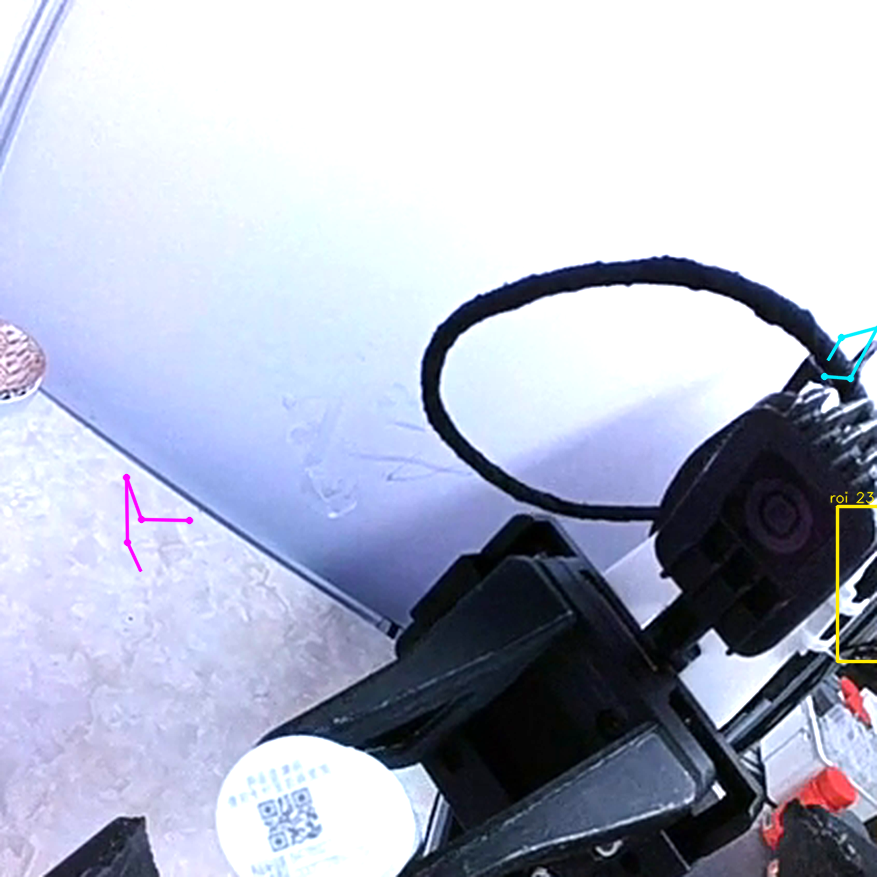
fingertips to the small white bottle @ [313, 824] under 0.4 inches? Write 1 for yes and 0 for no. 0
